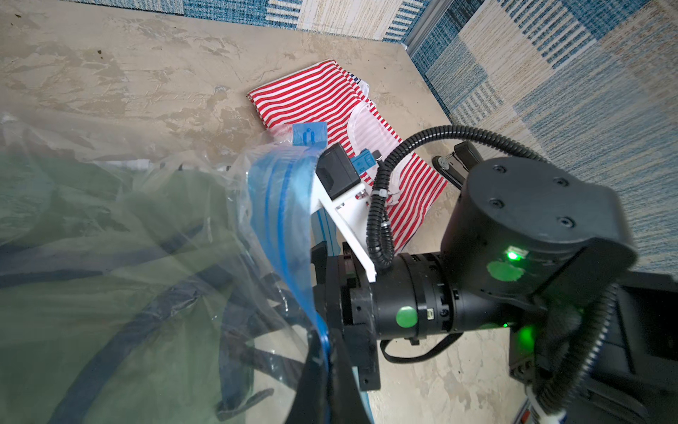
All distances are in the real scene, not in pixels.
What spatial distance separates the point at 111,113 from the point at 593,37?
726mm

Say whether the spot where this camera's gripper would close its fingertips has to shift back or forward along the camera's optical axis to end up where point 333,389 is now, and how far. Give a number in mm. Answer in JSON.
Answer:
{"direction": "back", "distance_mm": 28}

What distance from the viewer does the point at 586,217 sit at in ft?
0.349

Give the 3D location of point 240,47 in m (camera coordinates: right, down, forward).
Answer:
(-0.145, -0.245, 0.392)

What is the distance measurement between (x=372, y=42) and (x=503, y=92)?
318 mm

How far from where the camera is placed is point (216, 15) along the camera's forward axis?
0.402m

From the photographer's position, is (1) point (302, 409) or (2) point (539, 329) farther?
(2) point (539, 329)

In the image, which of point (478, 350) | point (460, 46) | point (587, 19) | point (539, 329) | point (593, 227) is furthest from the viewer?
point (460, 46)

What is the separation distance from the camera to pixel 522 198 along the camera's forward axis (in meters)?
0.116

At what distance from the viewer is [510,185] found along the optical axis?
0.397 ft

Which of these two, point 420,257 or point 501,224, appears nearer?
point 501,224

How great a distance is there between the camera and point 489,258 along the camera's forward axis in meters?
0.122

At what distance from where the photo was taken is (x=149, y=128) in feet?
0.915

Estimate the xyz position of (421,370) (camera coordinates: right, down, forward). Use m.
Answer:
(0.117, 0.194, 0.296)

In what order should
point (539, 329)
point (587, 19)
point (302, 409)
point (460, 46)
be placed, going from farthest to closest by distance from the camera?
point (460, 46) → point (587, 19) → point (539, 329) → point (302, 409)

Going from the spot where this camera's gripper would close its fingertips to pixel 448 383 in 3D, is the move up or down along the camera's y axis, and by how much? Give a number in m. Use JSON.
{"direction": "down", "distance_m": 0.164}

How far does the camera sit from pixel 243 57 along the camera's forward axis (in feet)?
1.265

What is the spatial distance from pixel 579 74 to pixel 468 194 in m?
0.528

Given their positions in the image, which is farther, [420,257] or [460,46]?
[460,46]

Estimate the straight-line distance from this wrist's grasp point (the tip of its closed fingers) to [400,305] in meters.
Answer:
0.072

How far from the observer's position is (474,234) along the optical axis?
0.403 ft

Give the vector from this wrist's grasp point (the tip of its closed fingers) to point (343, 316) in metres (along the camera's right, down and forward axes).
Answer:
(0.009, 0.010, 0.042)

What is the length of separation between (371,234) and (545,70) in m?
0.563

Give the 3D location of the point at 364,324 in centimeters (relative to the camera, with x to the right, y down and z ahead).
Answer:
(2.0, 6.2, 13.0)

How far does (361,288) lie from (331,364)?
0.211ft

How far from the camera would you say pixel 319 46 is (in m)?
0.484

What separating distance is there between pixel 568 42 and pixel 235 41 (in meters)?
0.586
